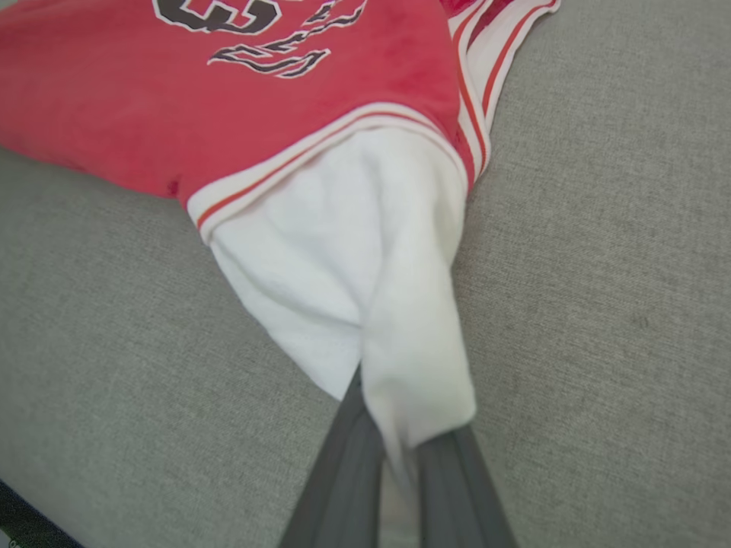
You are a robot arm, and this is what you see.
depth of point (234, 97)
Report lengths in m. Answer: 0.188m.
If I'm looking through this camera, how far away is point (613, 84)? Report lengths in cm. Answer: 17.0cm.
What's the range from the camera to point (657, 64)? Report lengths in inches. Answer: 6.8in.
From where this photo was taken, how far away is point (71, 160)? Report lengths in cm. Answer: 19.8cm.
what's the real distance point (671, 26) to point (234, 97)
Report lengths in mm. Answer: 239mm.
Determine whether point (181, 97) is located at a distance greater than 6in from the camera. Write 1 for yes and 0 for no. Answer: 1
